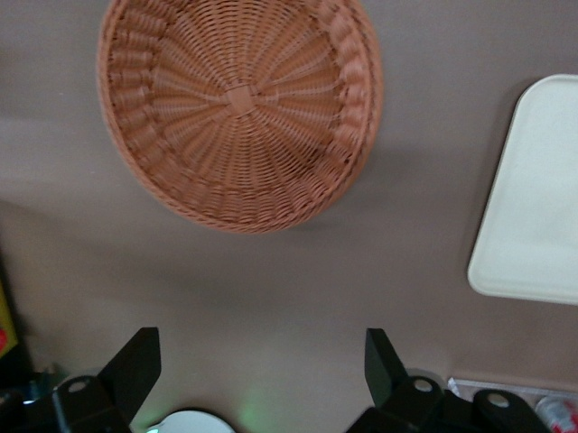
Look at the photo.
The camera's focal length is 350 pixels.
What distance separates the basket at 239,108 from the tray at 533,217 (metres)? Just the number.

0.374

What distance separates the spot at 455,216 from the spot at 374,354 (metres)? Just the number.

0.352

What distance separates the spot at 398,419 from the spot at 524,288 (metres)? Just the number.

0.465

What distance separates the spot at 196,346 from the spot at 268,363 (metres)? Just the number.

0.118

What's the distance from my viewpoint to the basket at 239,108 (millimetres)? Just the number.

404

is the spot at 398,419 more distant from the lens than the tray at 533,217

No.

